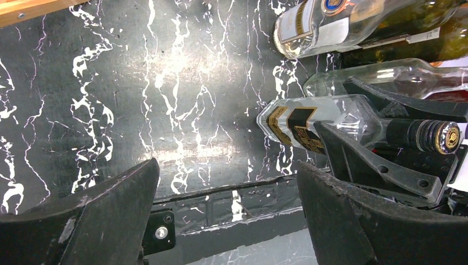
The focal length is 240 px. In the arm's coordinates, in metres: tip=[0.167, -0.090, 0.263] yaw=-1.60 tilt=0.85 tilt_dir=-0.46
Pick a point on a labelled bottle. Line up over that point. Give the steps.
Labelled bottle: at (427, 134)
Where the gripper would land: (159, 128)
Gap right in the picture: about 0.212 m
Gap up in the picture: about 0.008 m (measured in the arm's xy plane; from this camera angle, the point appears below the landing spot)
Picture right, in the arm's axes = (cos(yaw), sin(yaw)) = (cos(-1.60), sin(-1.60)) = (-0.029, -1.000)
Picture up, in the arm's axes = (-sin(yaw), cos(yaw)) = (1.000, -0.029)
Move = gap right * picture right + gap up * picture up = 0.212 * (-0.029, -1.000) + 0.008 * (1.000, -0.029) = (0.002, -0.212) m
Goal = tip + move = (0.167, -0.090) + (0.002, -0.212) = (0.169, -0.302) m
Length of the move = sqrt(0.002^2 + (-0.212)^2) = 0.212 m
Lined up to begin with (within 0.02 m)? 0.212 >= 0.02, so no
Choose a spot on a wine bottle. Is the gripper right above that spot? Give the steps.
Wine bottle: at (324, 26)
Where the gripper would land: (159, 128)
Gap right in the picture: about 0.210 m
Gap up in the picture: about 0.147 m
Picture right, in the arm's axes = (cos(yaw), sin(yaw)) = (cos(-1.60), sin(-1.60)) = (-0.029, -1.000)
Picture up, in the arm's axes = (-sin(yaw), cos(yaw)) = (1.000, -0.029)
Move = gap right * picture right + gap up * picture up = 0.210 * (-0.029, -1.000) + 0.147 * (1.000, -0.029) = (0.141, -0.214) m
Goal = tip + move = (0.167, -0.090) + (0.141, -0.214) = (0.308, -0.304) m
Length of the move = sqrt(0.141^2 + (-0.214)^2) = 0.256 m
Lined up (within 0.02 m)? 0.256 >= 0.02, so no
